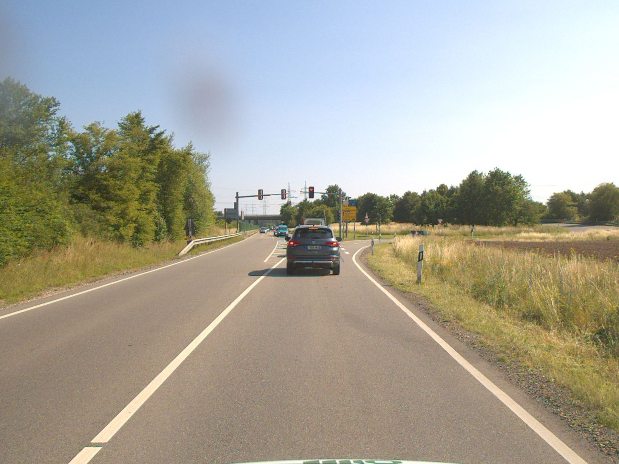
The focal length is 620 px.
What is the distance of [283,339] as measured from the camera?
28.4ft

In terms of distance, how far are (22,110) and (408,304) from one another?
78.1ft

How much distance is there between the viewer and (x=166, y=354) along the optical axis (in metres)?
7.52

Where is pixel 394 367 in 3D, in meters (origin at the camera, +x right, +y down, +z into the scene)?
(0.95, 1.44, 6.97)

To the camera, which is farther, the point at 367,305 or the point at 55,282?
the point at 55,282

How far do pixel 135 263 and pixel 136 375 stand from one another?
1911cm

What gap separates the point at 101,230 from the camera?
3043cm

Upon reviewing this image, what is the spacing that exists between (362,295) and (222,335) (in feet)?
19.1

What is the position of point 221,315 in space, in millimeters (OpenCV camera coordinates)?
(-1521, 1377, 10877)

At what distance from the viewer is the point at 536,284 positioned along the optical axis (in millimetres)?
13465

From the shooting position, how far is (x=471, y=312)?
11.0 meters

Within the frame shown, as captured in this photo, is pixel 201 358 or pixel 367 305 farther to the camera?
pixel 367 305

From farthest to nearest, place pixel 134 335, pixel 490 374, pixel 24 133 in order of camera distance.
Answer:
pixel 24 133, pixel 134 335, pixel 490 374

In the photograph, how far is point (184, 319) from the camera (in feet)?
34.1

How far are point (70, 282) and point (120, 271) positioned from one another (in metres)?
4.48

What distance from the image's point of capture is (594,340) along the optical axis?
28.7 ft

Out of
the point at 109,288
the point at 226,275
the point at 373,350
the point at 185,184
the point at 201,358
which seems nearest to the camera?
the point at 201,358

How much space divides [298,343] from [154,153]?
3039 centimetres

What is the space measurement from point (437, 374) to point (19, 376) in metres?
4.37

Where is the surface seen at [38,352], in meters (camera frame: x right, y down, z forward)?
(-3.26, 1.38, 7.60)

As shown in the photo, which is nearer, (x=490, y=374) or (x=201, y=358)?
(x=490, y=374)

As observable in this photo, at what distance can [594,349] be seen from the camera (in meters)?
8.15

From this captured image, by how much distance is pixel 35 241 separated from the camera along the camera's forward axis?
19877mm
